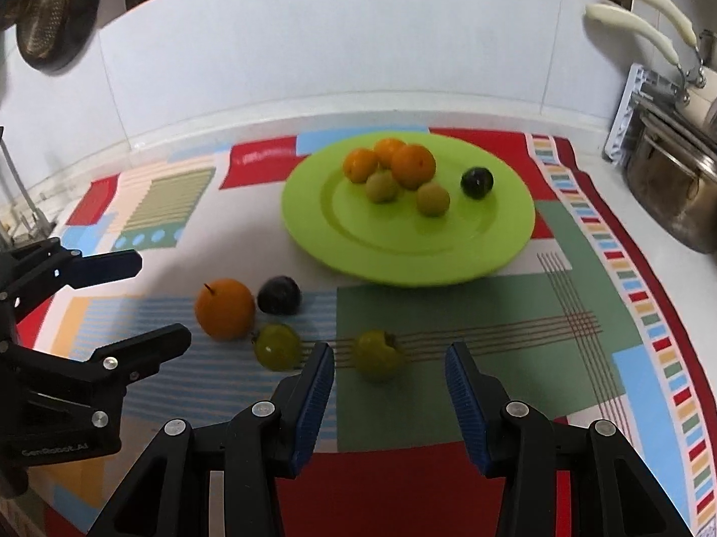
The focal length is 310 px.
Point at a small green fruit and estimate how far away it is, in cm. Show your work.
Pixel: (379, 354)
Edge pixels: (364, 333), (389, 378)
Size in the image = √((389 - 364)² + (378 - 333)²) = 51 px
Physical size ≈ 2.8 cm
Depth = focal length × physical size / size in the image = 310 × 2.8 / 51 = 17.0 cm
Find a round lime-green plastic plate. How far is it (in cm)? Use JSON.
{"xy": [506, 233], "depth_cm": 22.6}
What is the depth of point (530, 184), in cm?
30.4
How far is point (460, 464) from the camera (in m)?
0.134
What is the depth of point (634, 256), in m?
0.237
